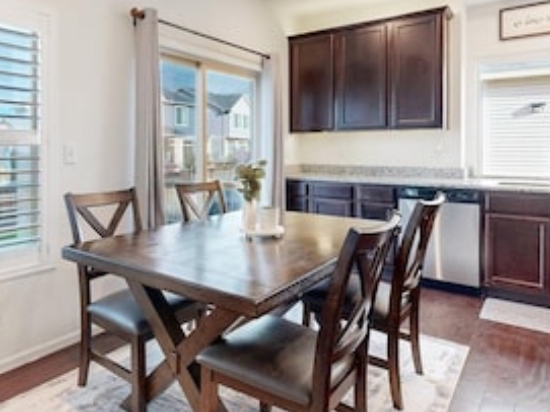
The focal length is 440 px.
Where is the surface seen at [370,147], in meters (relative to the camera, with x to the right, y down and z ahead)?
(0.97, -0.69, 5.02)

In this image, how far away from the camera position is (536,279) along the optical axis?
385cm

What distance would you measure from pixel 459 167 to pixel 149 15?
326 cm

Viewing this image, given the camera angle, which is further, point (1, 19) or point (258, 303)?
point (1, 19)

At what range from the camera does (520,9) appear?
13.8ft

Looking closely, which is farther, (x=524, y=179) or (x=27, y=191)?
(x=524, y=179)

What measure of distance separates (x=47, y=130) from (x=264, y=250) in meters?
1.50

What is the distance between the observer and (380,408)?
2321 mm

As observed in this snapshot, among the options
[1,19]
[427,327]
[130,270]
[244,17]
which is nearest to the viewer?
[130,270]

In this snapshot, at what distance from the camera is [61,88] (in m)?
2.49

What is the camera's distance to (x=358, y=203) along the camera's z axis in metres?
4.45

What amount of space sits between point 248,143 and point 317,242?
2614mm

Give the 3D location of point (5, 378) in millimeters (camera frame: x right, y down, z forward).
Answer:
(-1462, 910, 2301)

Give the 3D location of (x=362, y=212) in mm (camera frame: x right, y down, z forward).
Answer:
(763, 15, 4434)

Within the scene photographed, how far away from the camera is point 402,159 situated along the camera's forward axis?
4.87m

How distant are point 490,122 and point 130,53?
3.45 meters

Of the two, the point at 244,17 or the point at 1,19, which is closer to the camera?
the point at 1,19

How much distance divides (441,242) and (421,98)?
133 centimetres

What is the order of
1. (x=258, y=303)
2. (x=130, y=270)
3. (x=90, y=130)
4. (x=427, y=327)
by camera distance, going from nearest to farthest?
(x=258, y=303) < (x=130, y=270) < (x=90, y=130) < (x=427, y=327)

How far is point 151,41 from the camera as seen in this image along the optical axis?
2.93m

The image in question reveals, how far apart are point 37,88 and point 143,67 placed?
0.79 m

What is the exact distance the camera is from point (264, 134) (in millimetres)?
4693

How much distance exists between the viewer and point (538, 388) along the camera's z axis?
2.65 metres
